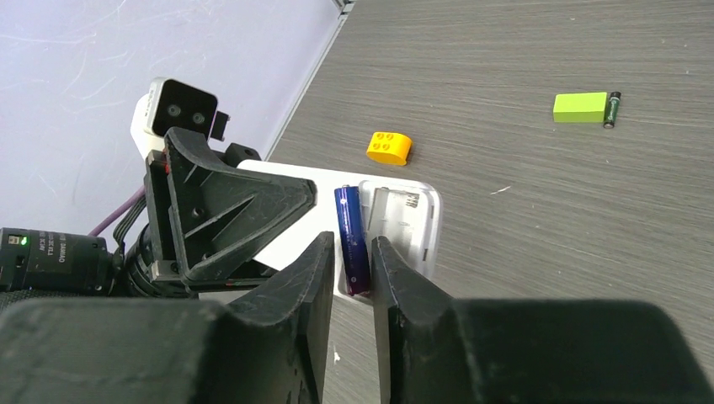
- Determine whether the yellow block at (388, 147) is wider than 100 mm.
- Nope
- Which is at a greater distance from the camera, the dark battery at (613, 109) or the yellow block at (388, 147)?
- The yellow block
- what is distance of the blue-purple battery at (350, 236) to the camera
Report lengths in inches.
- 5.6 in
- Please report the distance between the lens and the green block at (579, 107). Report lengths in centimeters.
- 40.5 cm
